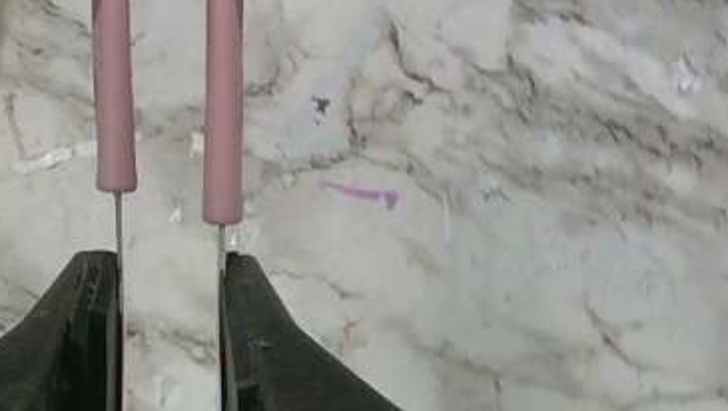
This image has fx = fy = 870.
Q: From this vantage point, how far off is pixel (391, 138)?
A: 30.3 centimeters
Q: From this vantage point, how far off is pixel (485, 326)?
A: 30.8 centimeters
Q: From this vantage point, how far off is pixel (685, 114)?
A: 29.4 centimeters
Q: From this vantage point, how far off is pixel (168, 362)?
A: 32.1 centimeters
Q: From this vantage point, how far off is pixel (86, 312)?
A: 10.8 centimeters
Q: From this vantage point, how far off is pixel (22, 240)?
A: 32.0 centimeters
